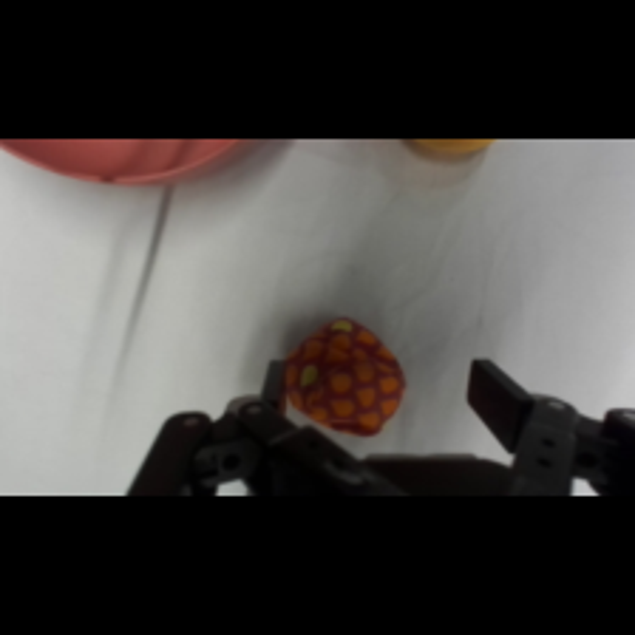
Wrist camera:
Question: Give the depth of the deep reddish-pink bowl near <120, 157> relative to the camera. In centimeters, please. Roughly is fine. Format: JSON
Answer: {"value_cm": 19}

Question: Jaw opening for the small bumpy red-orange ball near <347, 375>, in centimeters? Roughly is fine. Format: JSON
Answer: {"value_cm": 6}

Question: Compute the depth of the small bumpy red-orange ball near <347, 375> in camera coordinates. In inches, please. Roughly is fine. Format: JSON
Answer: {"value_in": 7}

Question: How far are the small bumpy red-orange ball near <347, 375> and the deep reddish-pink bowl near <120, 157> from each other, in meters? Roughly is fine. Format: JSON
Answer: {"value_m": 0.17}

